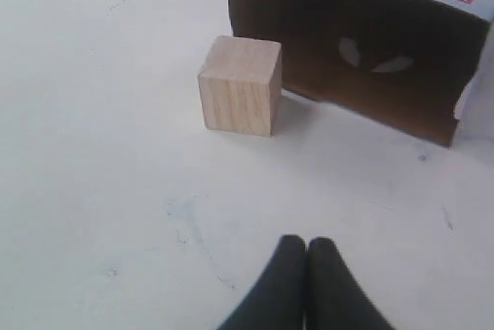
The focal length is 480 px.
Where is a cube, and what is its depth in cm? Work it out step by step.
Location: (241, 85)
Edges: (234, 132), (244, 38)
Apparent size = √((244 - 234)² + (132 - 38)²) = 95 px
Real size ≈ 8.2 cm
Depth = focal length · real size / apparent size = 480 · 8.2 / 95 = 41.4 cm
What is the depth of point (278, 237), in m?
0.359
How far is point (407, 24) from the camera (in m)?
0.548
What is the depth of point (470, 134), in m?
0.440
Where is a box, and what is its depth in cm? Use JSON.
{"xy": [405, 59], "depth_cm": 50.6}
